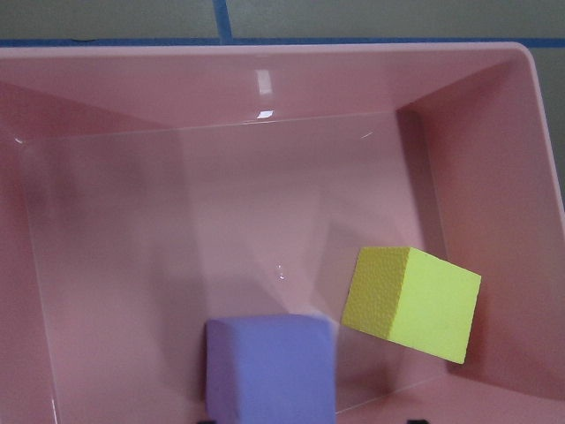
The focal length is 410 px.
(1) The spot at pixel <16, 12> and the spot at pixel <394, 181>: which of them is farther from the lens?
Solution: The spot at pixel <394, 181>
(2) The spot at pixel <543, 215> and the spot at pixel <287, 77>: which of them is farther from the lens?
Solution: The spot at pixel <543, 215>
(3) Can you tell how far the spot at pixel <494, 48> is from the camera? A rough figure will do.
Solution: Around 25 cm
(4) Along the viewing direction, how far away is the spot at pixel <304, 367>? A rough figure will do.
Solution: Around 24 cm
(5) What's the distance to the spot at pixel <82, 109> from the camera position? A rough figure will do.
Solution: Around 22 cm
